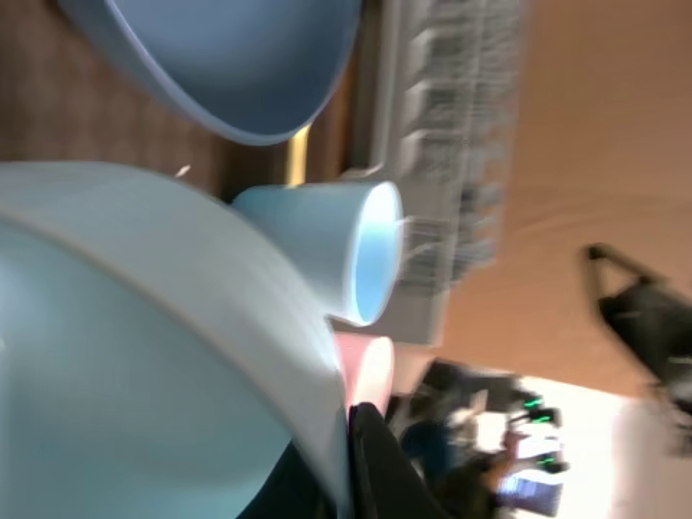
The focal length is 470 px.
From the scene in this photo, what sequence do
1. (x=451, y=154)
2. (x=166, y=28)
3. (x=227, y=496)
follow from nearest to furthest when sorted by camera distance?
(x=227, y=496) < (x=166, y=28) < (x=451, y=154)

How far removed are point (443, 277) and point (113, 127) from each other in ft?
0.922

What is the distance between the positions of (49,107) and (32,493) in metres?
0.122

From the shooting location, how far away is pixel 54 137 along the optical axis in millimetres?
162

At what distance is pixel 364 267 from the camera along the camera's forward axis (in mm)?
275

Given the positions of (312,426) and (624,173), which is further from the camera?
(624,173)

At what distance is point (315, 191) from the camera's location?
0.799ft

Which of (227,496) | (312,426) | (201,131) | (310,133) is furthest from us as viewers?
(310,133)

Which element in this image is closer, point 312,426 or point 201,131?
point 312,426

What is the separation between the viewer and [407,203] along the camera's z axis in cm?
39.4

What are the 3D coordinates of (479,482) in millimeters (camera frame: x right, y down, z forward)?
(150, 251, 527)

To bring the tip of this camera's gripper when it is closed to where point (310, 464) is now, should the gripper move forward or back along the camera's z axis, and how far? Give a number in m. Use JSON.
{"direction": "back", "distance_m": 0.032}

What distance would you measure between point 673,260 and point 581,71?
387 mm

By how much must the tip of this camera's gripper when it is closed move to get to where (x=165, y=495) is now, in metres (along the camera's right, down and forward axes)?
(-0.050, 0.035, 0.039)

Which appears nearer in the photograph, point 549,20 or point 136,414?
point 136,414

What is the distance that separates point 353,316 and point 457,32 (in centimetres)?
25.6

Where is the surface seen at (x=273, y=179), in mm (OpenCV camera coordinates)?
(-47, -52, 303)

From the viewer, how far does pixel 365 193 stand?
0.228 m

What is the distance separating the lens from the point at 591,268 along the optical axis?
442 millimetres

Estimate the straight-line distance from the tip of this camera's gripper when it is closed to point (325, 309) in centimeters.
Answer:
14.0

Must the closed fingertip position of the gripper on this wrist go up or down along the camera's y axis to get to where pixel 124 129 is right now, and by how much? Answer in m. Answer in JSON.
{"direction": "up", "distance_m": 0.087}

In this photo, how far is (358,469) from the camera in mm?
66

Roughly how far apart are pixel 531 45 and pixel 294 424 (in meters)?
1.002

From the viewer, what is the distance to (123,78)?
18.5cm

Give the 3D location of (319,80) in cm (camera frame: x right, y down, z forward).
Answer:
(-1.4, -9.5, 24.8)

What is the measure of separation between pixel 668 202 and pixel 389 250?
2.636ft

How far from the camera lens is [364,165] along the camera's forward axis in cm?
40.2
